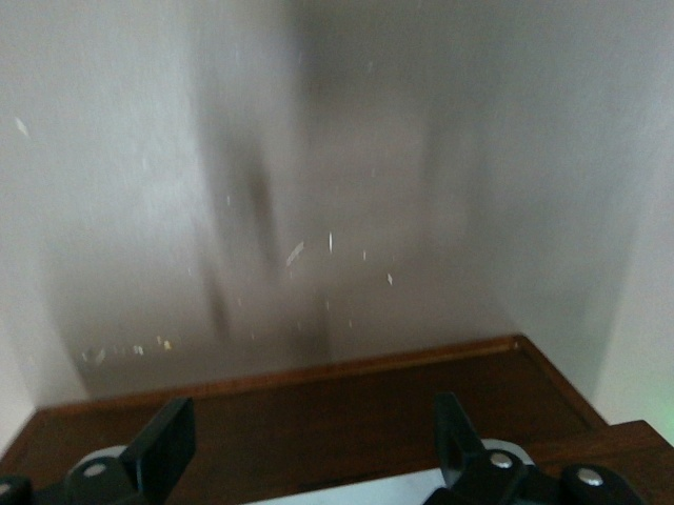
> What's the distance from my viewpoint to the spot at x=601, y=248, in cm? Leave out the unit.
28.2
> how far away is the spot at x=411, y=128 from the camera in this shot
(in cm) Leave out the unit.
22.9
> How much distance separates the camera from the spot at x=92, y=36, in cm? Leave out the unit.
18.9
> Estimate the camera's range to the spot at x=530, y=82. (in cm) Leave out the unit.
22.8
> How far back from the lens is the spot at x=608, y=273, in cm? Leave out the unit.
29.2
> depth of the spot at x=283, y=448
(in cm) Leave out the unit.
22.6
> is the spot at x=282, y=66 closer than 40 centimeters to the camera
True or false?
true
> So how far is the spot at x=92, y=36 from the spot at x=530, y=82, in cm? Leave out the unit.
22.6
